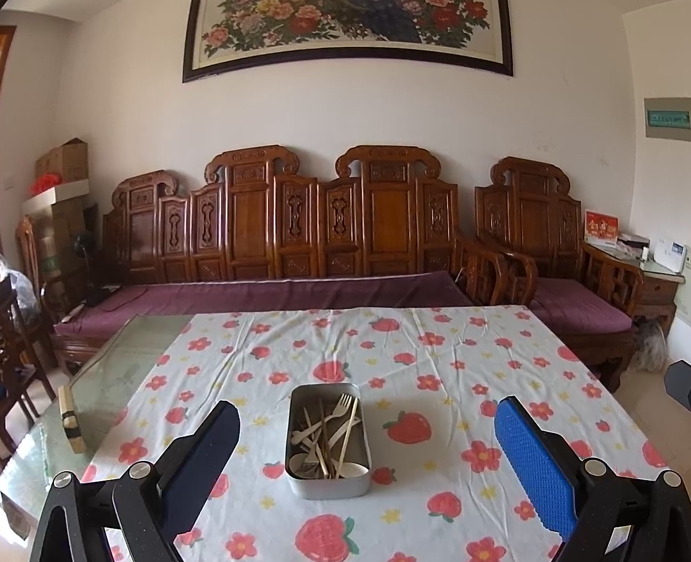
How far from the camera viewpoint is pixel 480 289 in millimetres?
1191

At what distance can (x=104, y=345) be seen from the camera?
78.4cm

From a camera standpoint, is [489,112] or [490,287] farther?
[489,112]

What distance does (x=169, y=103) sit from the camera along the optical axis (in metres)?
1.444

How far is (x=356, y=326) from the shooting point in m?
0.864

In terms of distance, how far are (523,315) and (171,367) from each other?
3.367 feet

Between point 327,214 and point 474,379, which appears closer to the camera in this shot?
point 474,379

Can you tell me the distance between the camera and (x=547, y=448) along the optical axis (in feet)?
0.228

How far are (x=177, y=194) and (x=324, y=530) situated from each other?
177.2cm

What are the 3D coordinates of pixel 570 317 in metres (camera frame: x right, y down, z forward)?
(0.886, 0.125, 1.029)

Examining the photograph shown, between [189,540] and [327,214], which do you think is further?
[327,214]

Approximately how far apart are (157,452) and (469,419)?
0.580m

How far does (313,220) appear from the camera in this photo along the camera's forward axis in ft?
5.134

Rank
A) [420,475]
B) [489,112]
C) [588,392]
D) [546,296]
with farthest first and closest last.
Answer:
[489,112]
[546,296]
[588,392]
[420,475]

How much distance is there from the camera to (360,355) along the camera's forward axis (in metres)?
0.734

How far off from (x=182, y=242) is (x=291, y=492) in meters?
1.560

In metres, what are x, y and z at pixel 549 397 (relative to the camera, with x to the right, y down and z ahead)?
(0.428, 0.237, 0.538)

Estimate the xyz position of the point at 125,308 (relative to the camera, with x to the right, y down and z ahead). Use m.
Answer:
(-1.090, 0.103, 1.295)

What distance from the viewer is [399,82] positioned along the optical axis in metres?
1.411

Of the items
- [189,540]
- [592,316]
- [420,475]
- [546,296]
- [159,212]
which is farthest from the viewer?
[159,212]

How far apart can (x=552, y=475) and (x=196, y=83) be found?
6.619ft

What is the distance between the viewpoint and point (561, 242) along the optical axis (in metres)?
1.507

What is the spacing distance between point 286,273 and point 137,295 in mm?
843
